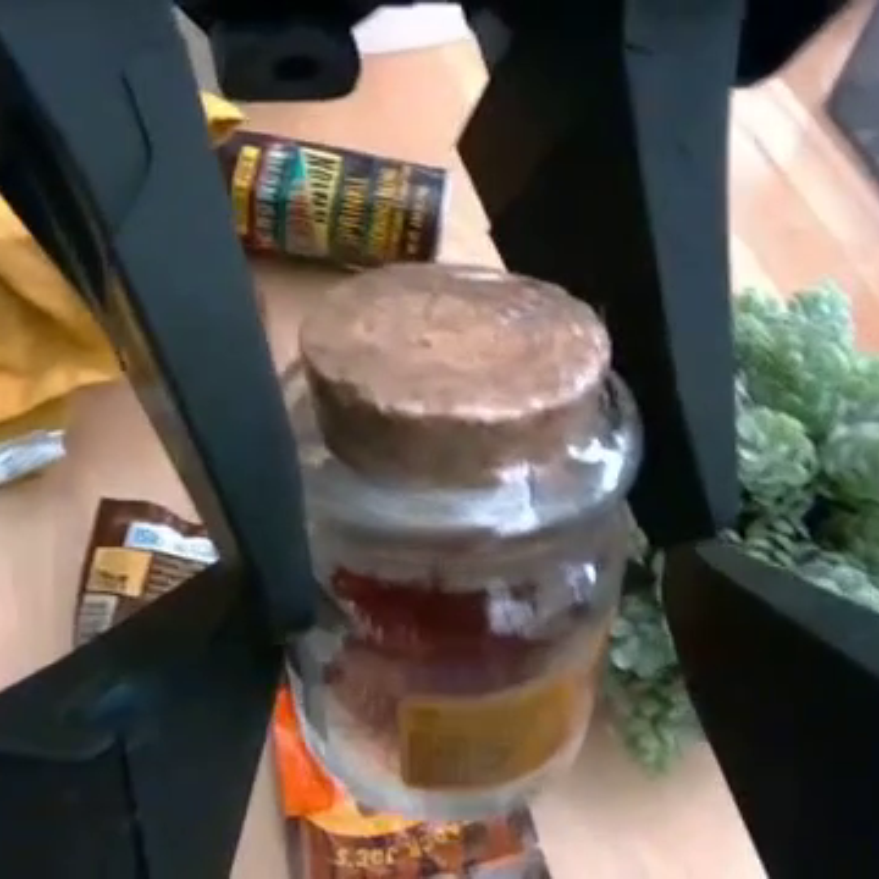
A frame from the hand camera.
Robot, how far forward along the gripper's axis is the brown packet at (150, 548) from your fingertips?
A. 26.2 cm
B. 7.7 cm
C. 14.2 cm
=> C
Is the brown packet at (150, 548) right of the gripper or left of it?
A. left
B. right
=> A
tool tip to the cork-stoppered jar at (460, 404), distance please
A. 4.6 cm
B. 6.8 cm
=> A
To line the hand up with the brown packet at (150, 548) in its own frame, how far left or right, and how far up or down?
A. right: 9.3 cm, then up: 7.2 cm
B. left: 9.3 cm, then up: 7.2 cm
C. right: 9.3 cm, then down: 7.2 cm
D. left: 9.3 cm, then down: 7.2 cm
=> D
